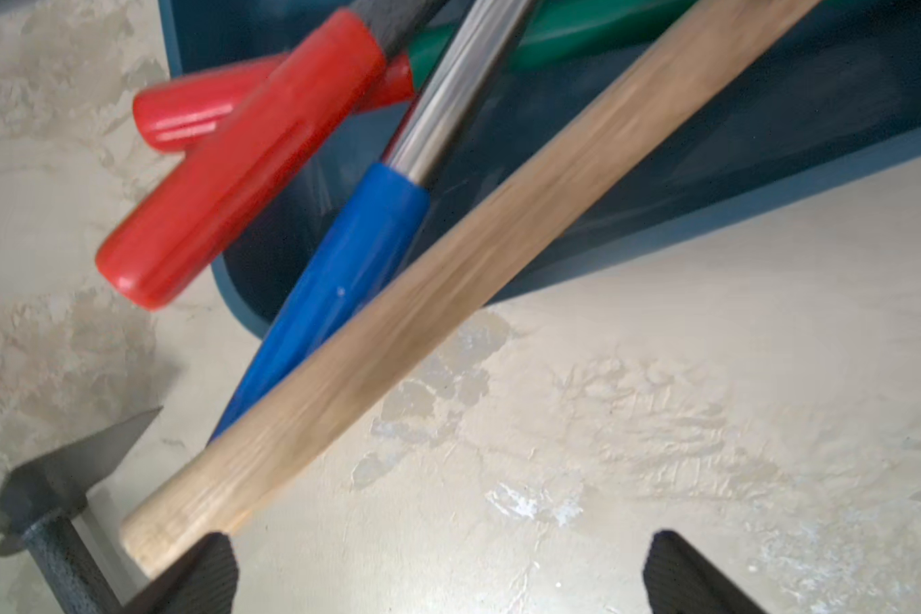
Q: What's the real length of the red grip at <245, 161>, longest dimension (inches)?
A: 4.3
Q: Let me know the depth of the red grip at <245, 161>. Measure in inches.
A: 5.6
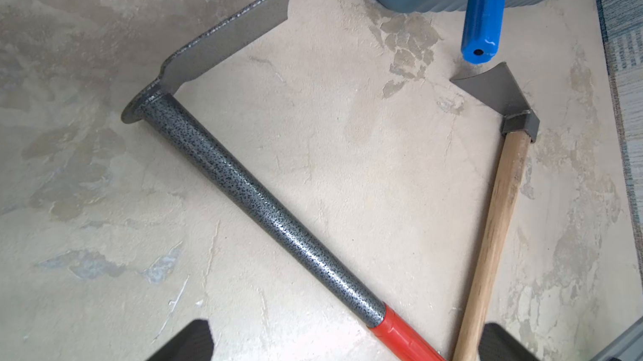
Q: What's the real length of the speckled dark shaft, longest dimension (inches)?
A: 8.7
Q: Let me know the depth of the speckled dark shaft. Measure in inches.
A: 6.7
